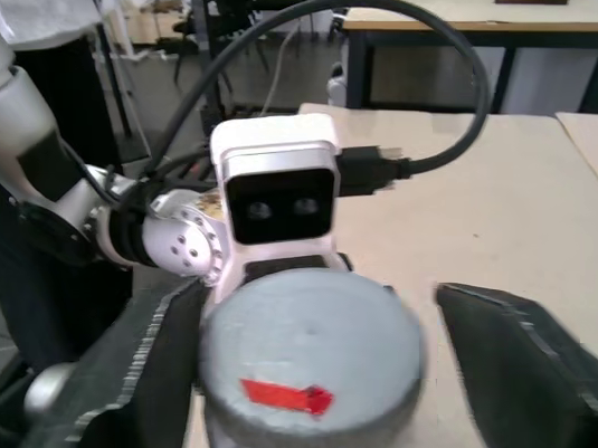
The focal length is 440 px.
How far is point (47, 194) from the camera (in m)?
0.322
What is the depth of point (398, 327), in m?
0.093
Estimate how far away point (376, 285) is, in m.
0.104
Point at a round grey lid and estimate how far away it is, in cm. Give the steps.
Pixel: (297, 331)
Edge pixels: (201, 373), (422, 359)
Apparent span = √((422 − 201)² + (373 − 359)²) = 221 px
Physical span ≈ 4.4 cm
Distance = focal length × physical span ÷ apparent span = 440 × 4.4 ÷ 221 = 8.8 cm
